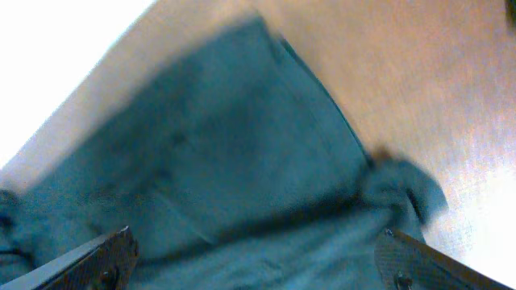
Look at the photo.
- lateral delta fingertips to the cloth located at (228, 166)
Use millimeters. Tell me briefly.
- Should be 30 mm left.
- Along the approach vector, what's the offset from the TCP to the cloth in millimeters? Tell me briefly.
- Roughly 174 mm.
